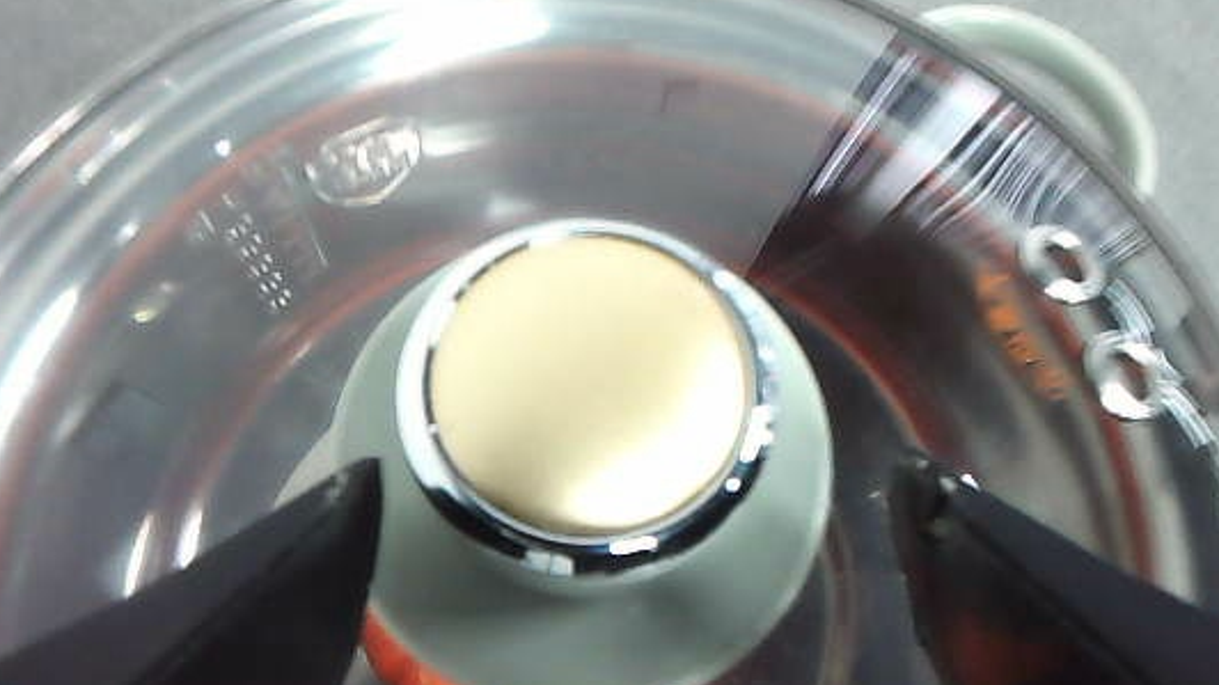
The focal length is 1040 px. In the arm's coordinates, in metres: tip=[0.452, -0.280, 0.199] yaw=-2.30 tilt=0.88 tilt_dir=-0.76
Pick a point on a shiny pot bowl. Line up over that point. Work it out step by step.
Shiny pot bowl: pixel (131, 335)
Spot straight below the gripper: (639, 488)
Error right in the picture ≈ -0.100 m
Error up in the picture ≈ 0.052 m
Picture right, in the arm's axes = (cos(yaw), sin(yaw)) = (cos(-2.30), sin(-2.30)) = (-0.666, -0.746)
Picture up, in the arm's axes = (-sin(yaw), cos(yaw)) = (0.746, -0.666)
Move = error right × picture right + error up × picture up = -0.100 × (-0.666, -0.746) + 0.052 × (0.746, -0.666) = (0.105, 0.040) m
New position = tip + move = (0.452, -0.280) + (0.105, 0.040) = (0.557, -0.240) m
Distance to move = √(0.105² + 0.040²) = 0.112 m
Lined up before the move (within 0.02 m)? 0.112 ≥ 0.02, so no
